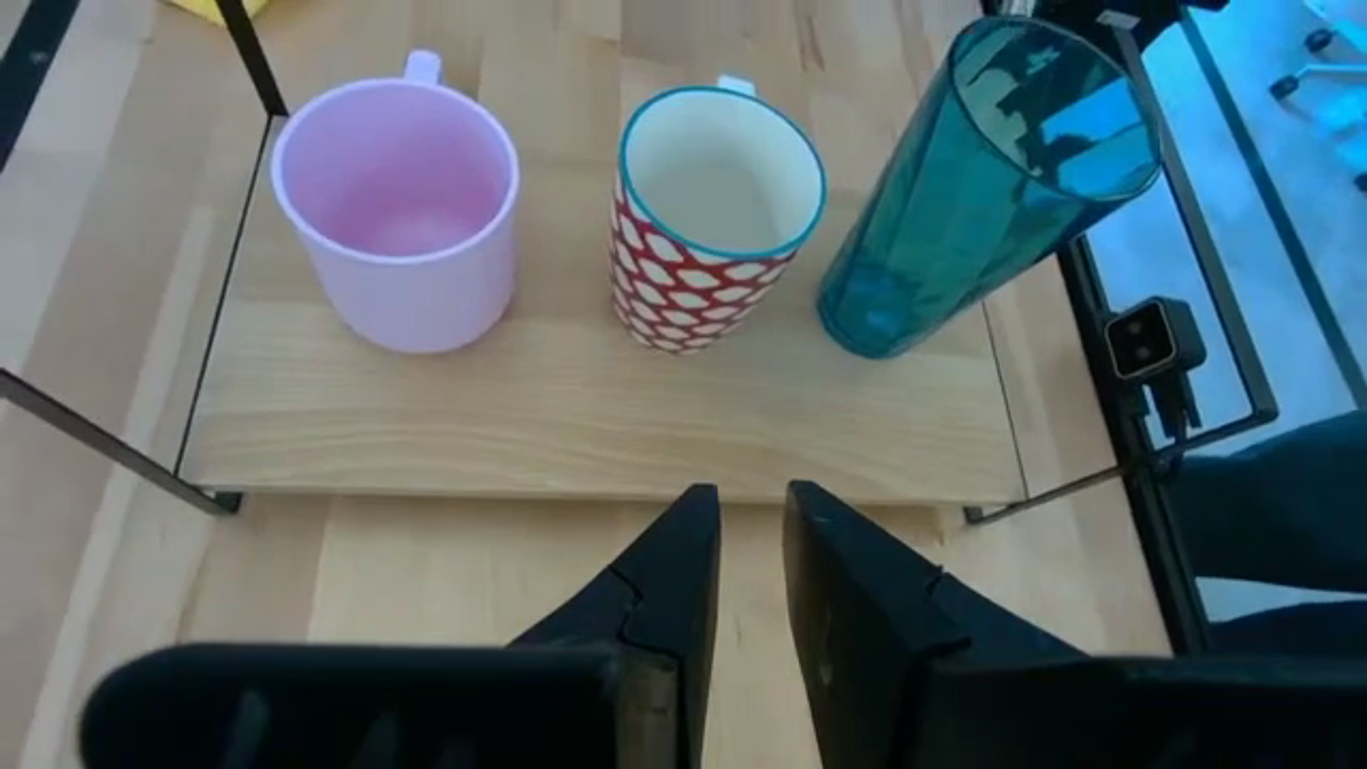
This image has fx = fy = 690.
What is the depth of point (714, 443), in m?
0.340
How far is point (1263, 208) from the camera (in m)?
2.433
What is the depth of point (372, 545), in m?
0.324
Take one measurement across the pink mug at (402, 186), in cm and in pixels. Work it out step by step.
Physical size ≈ 11.2 cm
Endpoints: (346, 83), (482, 335)
Size in the image = √((482 − 346)² + (335 − 83)²) = 286 px
